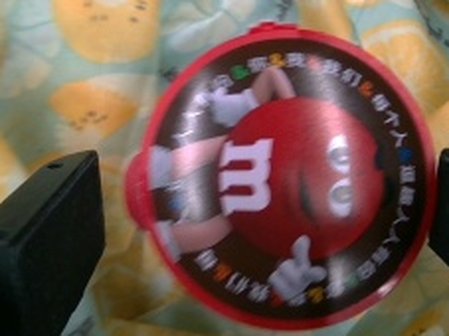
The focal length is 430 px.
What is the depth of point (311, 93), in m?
0.089
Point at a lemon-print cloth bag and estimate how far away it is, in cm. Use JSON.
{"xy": [14, 18], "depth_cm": 14.5}
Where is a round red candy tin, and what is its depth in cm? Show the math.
Location: (283, 184)
Endpoints: (202, 58), (375, 302)
Size in pixels = √((375 − 202)² + (302 − 58)²) = 299 px
True size ≈ 5.9 cm
Distance = focal length × true size ÷ size in pixels = 430 × 5.9 ÷ 299 = 8.5 cm
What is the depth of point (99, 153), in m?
0.150
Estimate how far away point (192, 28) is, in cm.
15.3
